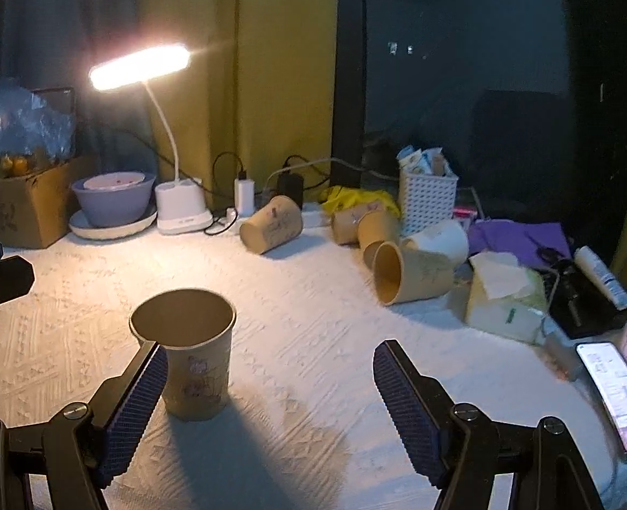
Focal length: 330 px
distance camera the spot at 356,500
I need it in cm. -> 16.7 cm
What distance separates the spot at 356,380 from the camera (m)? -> 0.272 m
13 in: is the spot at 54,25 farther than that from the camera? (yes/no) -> yes
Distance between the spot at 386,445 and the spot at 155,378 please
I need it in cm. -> 18.5 cm
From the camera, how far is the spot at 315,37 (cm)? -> 49.2 cm
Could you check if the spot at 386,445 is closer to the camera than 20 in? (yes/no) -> yes
